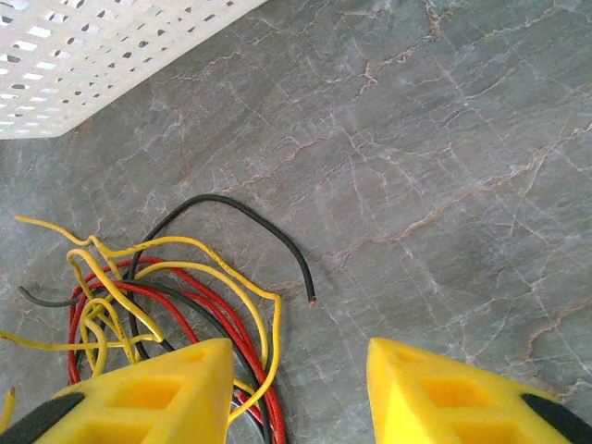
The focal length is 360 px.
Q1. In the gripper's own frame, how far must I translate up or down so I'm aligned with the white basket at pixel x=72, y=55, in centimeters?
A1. Up: 6.8 cm.

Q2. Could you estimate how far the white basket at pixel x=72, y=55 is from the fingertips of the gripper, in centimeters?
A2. 16.1 cm.

